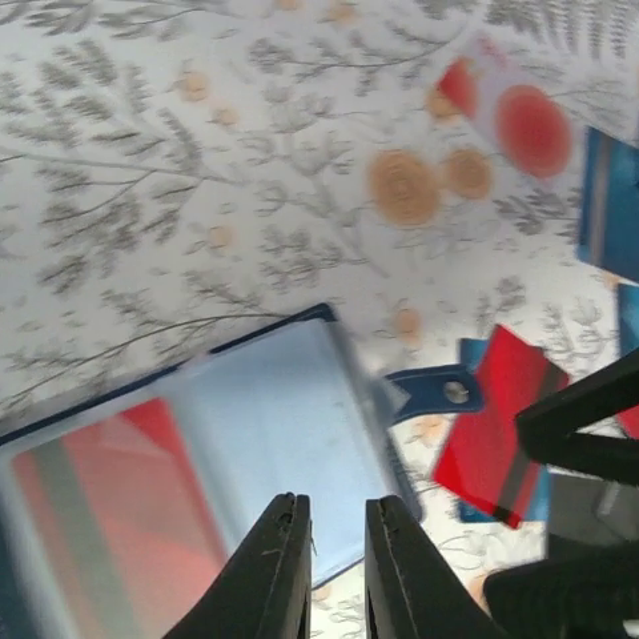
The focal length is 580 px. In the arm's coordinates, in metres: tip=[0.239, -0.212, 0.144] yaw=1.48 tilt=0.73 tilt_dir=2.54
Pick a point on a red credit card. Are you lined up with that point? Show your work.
Red credit card: pixel (486, 469)
Spot straight below the gripper: (201, 474)
Error right in the picture ≈ 0.134 m
Error up in the picture ≈ -0.004 m
Picture right, in the arm's axes = (cos(yaw), sin(yaw)) = (cos(1.48), sin(1.48)) = (0.091, 0.996)
Picture up, in the arm's axes = (-sin(yaw), cos(yaw)) = (-0.996, 0.091)
Move = error right × picture right + error up × picture up = 0.134 × (0.091, 0.996) + (-0.004) × (-0.996, 0.091) = (0.016, 0.133) m
Goal = tip + move = (0.239, -0.212) + (0.016, 0.133) = (0.255, -0.079) m
Length of the move = √(0.016² + 0.133²) = 0.134 m
Lined up (within 0.02 m)? 0.134 ≥ 0.02, so no
